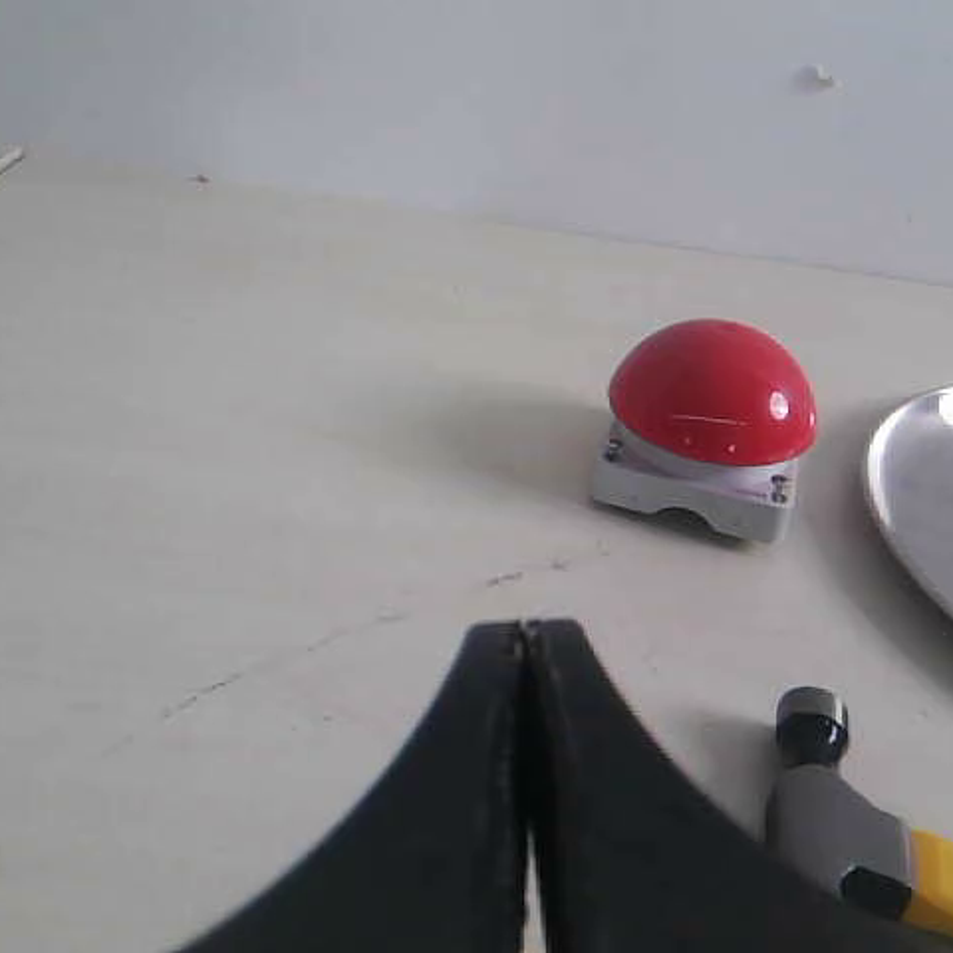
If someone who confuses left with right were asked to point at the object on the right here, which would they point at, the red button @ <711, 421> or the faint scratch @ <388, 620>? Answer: the faint scratch
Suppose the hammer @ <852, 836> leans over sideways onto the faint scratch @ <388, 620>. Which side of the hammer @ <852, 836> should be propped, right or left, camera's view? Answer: left
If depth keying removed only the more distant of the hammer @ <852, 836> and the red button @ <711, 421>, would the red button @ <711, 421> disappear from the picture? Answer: yes
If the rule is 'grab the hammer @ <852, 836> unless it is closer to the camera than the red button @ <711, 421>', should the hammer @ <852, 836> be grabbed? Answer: no
